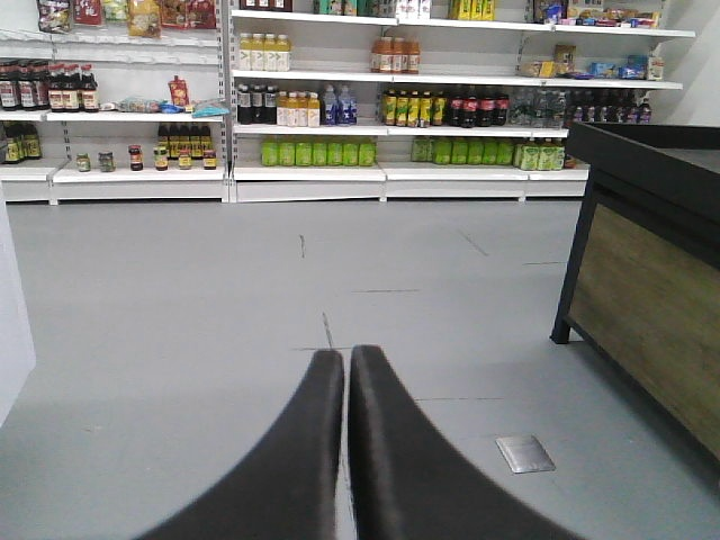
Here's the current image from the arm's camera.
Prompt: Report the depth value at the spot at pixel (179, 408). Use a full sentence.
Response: From the lens, the spot at pixel (179, 408) is about 1.51 meters away.

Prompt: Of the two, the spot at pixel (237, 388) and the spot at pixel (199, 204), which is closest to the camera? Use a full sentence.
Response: The nearer to the camera, of the spot at pixel (237, 388) and the spot at pixel (199, 204), is the spot at pixel (237, 388).

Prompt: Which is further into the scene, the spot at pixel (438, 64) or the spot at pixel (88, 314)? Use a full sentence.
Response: As for the spot at pixel (438, 64) and the spot at pixel (88, 314), the farther away is the spot at pixel (438, 64).

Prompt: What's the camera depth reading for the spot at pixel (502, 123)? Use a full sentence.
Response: The estimated depth of the spot at pixel (502, 123) from the camera is 3.46 meters.

